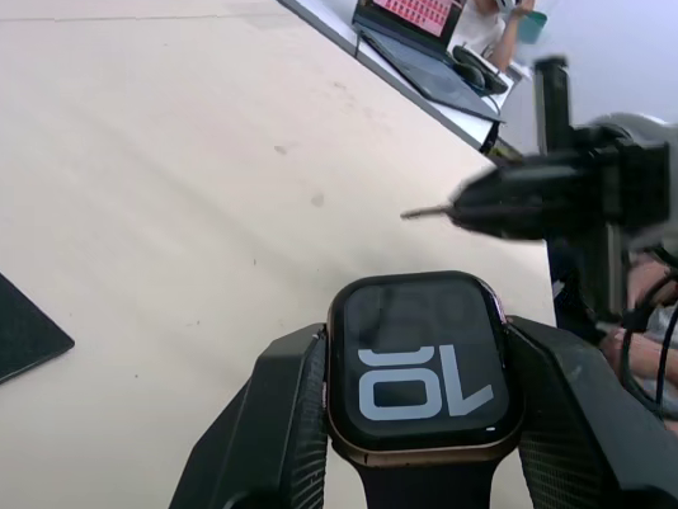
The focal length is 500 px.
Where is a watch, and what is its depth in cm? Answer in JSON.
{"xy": [423, 395], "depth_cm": 8.6}
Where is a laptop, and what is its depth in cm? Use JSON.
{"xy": [406, 20], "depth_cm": 83.1}
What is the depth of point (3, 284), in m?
0.181
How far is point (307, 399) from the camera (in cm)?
7.8
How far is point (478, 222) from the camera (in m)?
0.196
